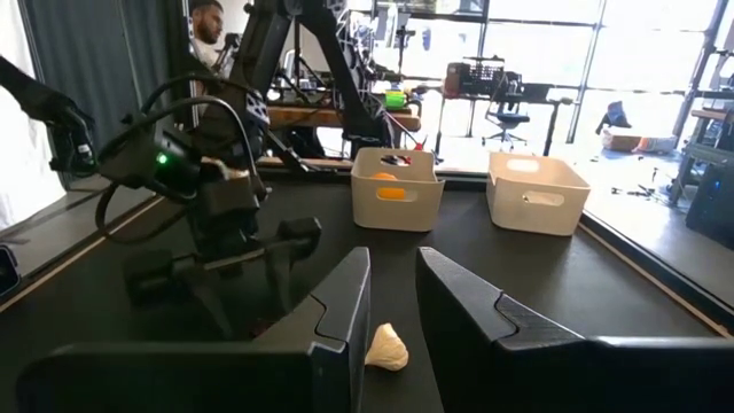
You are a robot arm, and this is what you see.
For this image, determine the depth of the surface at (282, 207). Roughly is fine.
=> 25 inches
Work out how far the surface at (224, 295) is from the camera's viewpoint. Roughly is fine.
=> 15 inches
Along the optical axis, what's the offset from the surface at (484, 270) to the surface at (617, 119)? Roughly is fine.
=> 118 inches
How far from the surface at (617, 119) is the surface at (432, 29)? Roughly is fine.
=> 76 inches
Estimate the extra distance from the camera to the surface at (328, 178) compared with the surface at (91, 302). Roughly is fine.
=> 16 inches
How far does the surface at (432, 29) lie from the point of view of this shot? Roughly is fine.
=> 127 inches
